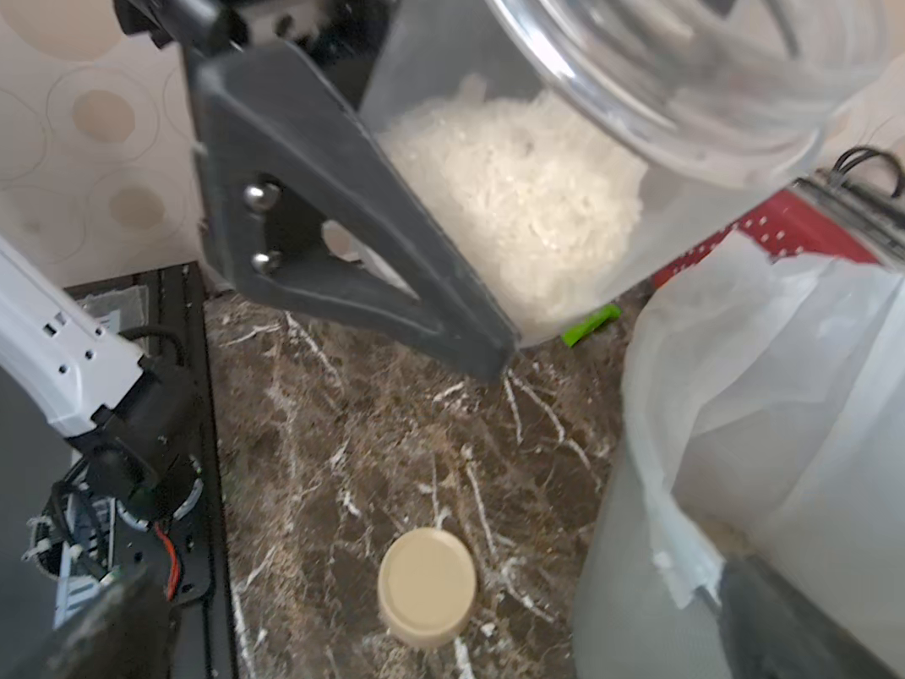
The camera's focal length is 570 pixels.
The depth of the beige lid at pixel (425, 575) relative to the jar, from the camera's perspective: farther.
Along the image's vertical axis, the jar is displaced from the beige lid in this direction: up.
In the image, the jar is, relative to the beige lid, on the right.
